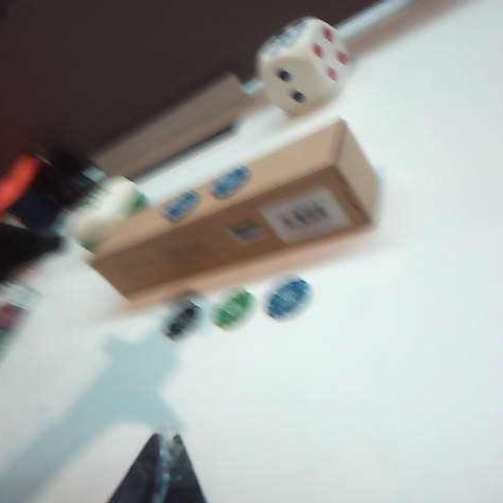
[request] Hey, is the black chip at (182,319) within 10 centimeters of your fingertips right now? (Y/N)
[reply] N.
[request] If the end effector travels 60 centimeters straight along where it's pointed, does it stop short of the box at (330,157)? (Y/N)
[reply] N.
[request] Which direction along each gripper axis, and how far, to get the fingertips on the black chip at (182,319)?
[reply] Left: 2.2 centimeters, then down: 20.2 centimeters, then forward: 27.8 centimeters.
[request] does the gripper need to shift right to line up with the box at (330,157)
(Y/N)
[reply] Y.
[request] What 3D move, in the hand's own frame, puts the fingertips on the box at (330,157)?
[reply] Right: 9.0 centimeters, then down: 4.1 centimeters, then forward: 26.7 centimeters.
